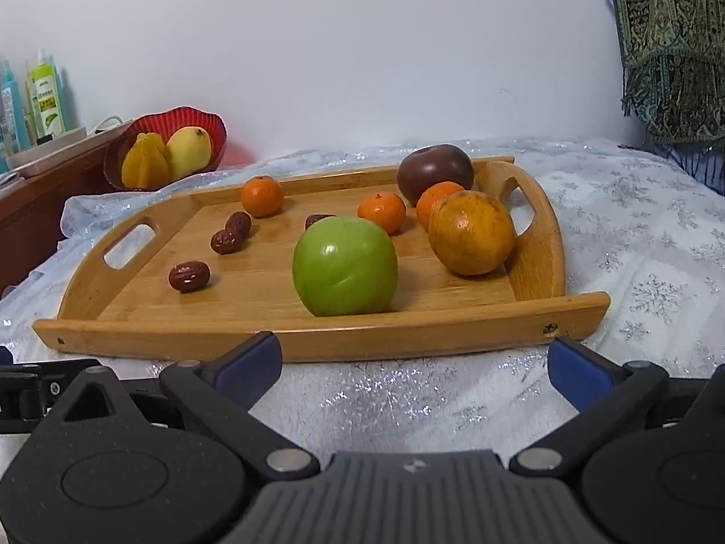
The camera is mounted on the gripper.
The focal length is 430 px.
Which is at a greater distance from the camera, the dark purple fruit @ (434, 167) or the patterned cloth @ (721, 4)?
the patterned cloth
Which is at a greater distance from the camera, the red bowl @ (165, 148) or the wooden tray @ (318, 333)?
the red bowl
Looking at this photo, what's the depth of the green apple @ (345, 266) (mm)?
211 mm
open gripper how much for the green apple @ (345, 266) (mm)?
57 mm
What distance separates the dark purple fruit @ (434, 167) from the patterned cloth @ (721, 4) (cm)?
63.7 cm
